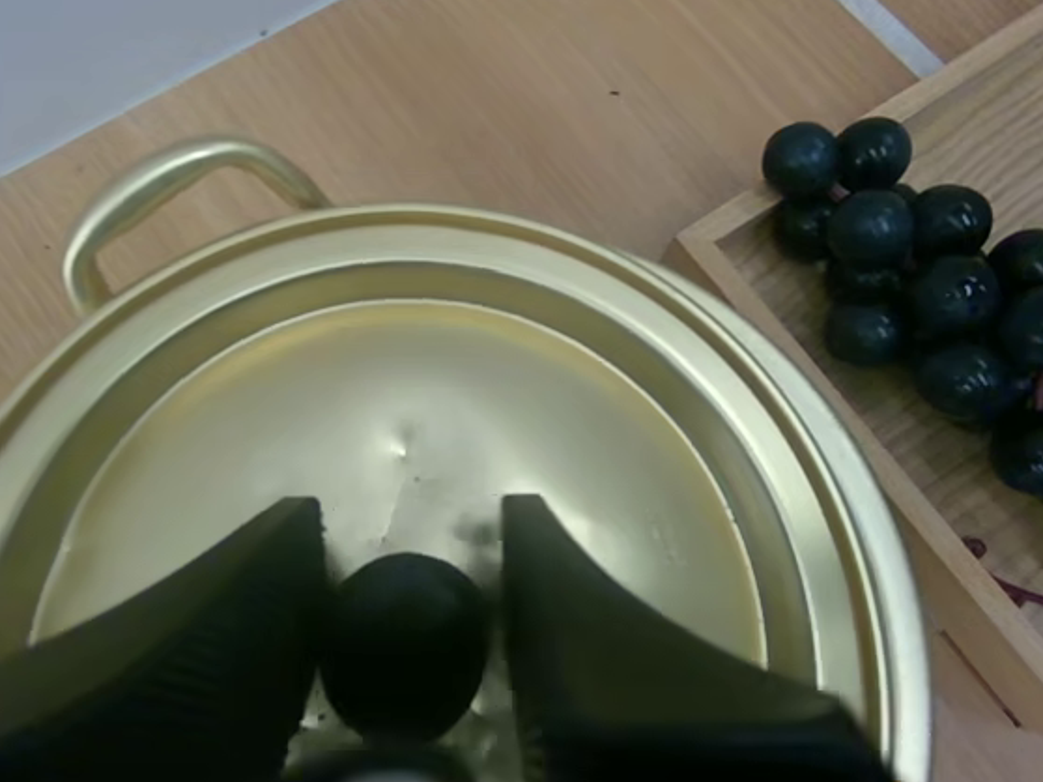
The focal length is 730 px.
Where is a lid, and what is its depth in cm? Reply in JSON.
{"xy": [410, 365], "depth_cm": 14.0}
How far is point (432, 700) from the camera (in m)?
0.111
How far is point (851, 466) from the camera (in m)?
0.138
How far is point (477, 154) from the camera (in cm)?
23.9
